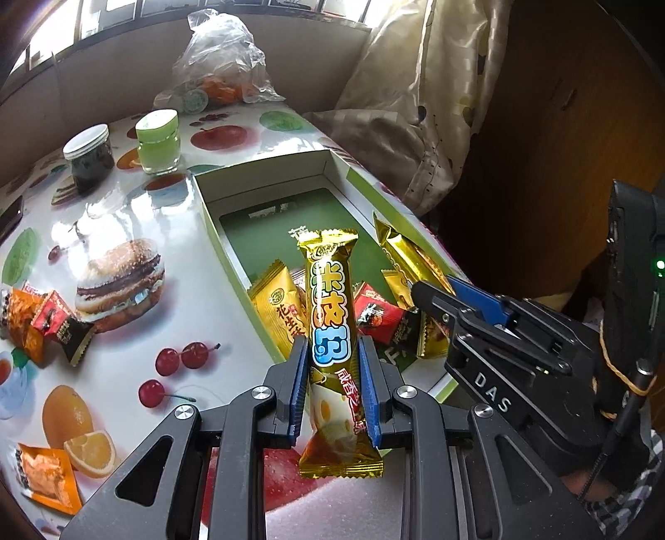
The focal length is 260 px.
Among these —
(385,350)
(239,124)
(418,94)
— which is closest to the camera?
(385,350)

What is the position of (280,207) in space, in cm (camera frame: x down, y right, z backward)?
(-6.7, -4.7, -23.1)

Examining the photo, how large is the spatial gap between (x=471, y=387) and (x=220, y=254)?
0.172 m

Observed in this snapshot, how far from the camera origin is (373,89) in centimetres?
53.5

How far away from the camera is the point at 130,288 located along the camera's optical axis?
0.506 feet

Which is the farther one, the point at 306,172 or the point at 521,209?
the point at 521,209

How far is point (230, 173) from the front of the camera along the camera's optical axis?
202 mm

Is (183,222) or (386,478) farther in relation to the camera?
(183,222)

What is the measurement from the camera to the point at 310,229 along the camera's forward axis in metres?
0.224

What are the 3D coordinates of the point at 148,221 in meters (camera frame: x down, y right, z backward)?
(-0.054, -0.171, -0.191)

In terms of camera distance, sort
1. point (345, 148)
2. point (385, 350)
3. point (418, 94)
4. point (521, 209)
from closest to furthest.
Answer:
1. point (385, 350)
2. point (418, 94)
3. point (345, 148)
4. point (521, 209)

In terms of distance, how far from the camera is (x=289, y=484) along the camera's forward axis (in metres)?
0.115

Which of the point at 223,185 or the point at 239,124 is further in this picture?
the point at 239,124

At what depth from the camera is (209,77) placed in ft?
0.952

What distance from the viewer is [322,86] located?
534mm

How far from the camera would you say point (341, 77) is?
532mm

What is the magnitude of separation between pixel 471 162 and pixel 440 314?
752mm

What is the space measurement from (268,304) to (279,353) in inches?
1.54

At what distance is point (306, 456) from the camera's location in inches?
3.66

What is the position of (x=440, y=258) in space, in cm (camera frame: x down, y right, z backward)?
(-1.6, 9.0, -19.6)

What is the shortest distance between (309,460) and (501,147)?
88.4cm

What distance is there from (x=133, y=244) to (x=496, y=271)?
0.972 metres
